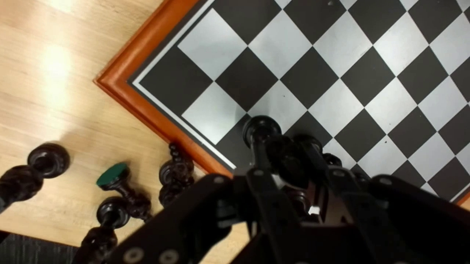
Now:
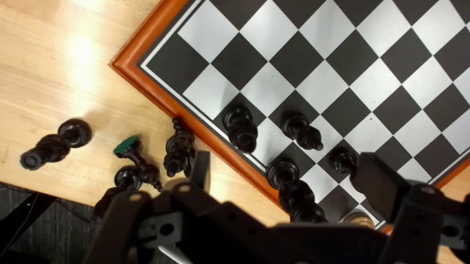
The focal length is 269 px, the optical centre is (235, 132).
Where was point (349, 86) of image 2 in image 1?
[364, 107]
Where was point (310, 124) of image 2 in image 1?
[323, 148]
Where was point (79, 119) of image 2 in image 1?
[54, 143]
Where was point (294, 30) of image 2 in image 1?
[308, 46]
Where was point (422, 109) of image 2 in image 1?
[437, 131]
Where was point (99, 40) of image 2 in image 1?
[82, 51]
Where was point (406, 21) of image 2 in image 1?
[424, 39]
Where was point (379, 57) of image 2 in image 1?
[395, 76]
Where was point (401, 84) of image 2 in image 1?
[417, 105]
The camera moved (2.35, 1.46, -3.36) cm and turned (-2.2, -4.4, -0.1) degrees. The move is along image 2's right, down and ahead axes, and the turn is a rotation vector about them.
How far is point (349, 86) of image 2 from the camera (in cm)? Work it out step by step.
Same point in image 1: (364, 107)
Lens distortion: small
Without the rotation = (364, 107) rotated by (2.2, 4.4, 0.1) degrees = (391, 96)
Disparity in x = 391 - 349 = 42 px
Pixels from centre = 391 - 235 = 156 px
Depth = (focal length × move right - pixels from centre × move ahead) / disparity = (269 × 2.35 - 156 × (-3.36)) / 42 = (632.15 - (-524.16)) / 42 = 1156.31 / 42 = 27.5 cm
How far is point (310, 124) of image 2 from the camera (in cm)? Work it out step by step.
Same point in image 1: (323, 148)
Lens distortion: small
Without the rotation = (323, 148) rotated by (2.2, 4.4, 0.1) degrees = (346, 138)
Disparity in x = 346 - 310 = 36 px
Pixels from centre = 346 - 235 = 111 px
Depth = (focal length × move right - pixels from centre × move ahead) / disparity = (269 × 2.35 - 111 × (-3.36)) / 36 = (632.15 - (-372.96)) / 36 = 1005.11 / 36 = 27.9 cm
